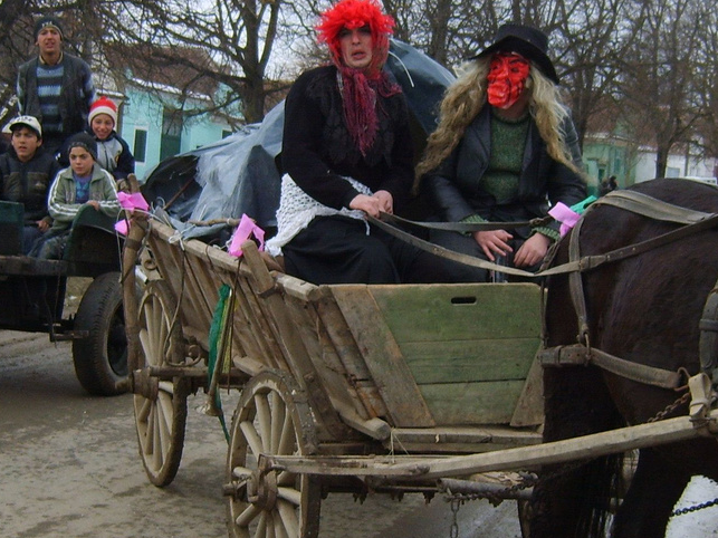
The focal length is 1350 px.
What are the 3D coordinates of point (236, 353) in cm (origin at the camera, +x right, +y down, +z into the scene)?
(-51, 35, 556)

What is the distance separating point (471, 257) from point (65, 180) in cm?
481

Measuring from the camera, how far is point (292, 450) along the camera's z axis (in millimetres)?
4750

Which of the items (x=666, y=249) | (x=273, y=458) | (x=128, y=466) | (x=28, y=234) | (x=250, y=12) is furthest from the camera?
(x=250, y=12)

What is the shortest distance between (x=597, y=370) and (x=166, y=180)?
182 inches

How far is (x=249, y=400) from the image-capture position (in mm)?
5045

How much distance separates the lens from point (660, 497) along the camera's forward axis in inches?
167

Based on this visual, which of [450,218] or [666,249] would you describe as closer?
[666,249]

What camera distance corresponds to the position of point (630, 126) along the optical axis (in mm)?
53642

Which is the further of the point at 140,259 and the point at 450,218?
the point at 140,259

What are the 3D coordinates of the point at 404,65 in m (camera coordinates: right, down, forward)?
(0.23, -0.99, 6.62)

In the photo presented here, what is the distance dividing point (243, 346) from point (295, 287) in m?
1.03

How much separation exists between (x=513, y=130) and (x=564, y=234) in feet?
2.95

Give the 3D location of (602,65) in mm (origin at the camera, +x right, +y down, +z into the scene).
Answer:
(7143, -5965, 39556)

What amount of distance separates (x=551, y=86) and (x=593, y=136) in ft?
158

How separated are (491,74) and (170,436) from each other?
8.03 ft

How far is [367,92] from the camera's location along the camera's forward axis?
5.37 meters

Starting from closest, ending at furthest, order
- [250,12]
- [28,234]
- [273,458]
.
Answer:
[273,458] < [28,234] < [250,12]

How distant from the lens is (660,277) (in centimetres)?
389

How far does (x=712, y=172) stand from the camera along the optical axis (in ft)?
250

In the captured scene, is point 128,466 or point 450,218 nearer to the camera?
point 450,218

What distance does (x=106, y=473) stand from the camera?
6.89 m

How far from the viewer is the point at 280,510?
4763 mm
